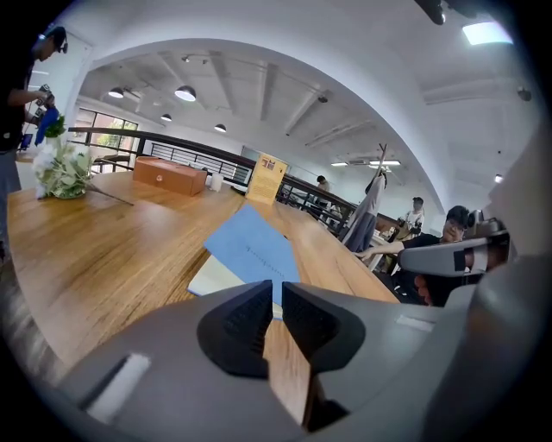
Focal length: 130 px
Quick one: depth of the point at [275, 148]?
235 in
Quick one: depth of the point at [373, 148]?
144 in
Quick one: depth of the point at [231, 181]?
47 in
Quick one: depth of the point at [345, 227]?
48 in
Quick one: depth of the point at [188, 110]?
167 in
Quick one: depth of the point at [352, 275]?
11 in
